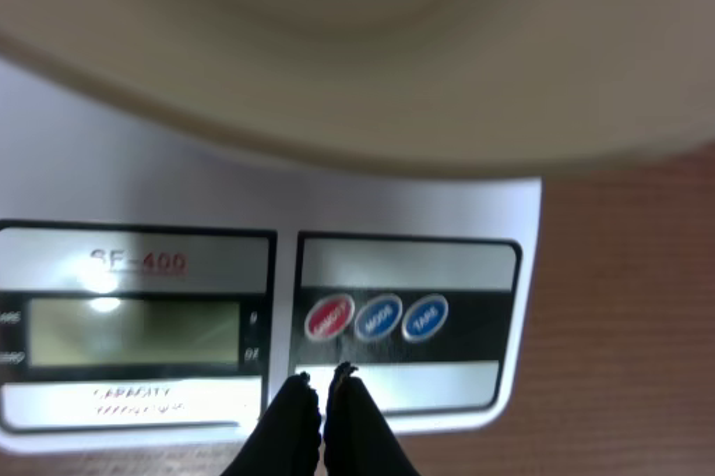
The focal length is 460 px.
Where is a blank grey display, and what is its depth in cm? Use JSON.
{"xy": [134, 331], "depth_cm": 11.6}
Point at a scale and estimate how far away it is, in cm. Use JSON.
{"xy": [240, 201], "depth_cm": 11.5}
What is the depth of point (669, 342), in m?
0.177
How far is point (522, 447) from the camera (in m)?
0.166
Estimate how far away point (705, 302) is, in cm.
18.0
